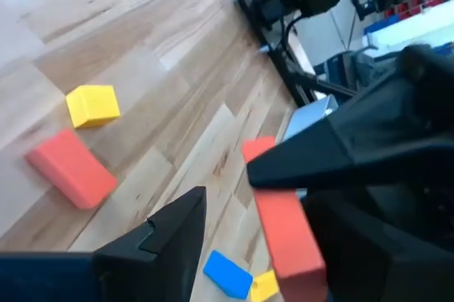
**Question:** In top-left-origin pixel coordinates, is the y of the red block at pixel column 61, row 158 minus the y of the yellow cube at pixel column 92, row 101 negative or positive?
1. positive
2. negative
**Answer:** 1

**Question:** Compared with the right side of the image, does the left side show less or more of the red block at pixel column 61, row 158?
1. more
2. less
**Answer:** 1

